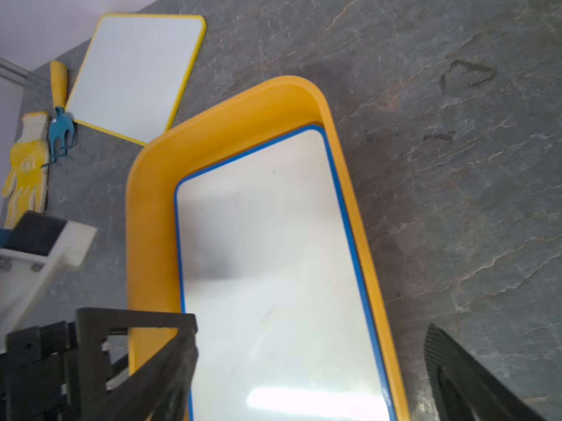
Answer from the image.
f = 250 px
The point at column 396, row 415 — depth in centimeters?
18.5 centimetres
I'd like the distance from the camera to the point at column 463, row 259. (in centimeters)
20.6 centimetres
What depth would a depth sensor at the camera report for the point at column 148, row 415 in centimeters?
7.8 centimetres
How much farther from the viewer is the point at column 76, row 158 than the point at column 235, row 415 in centimeters?
23.9 centimetres
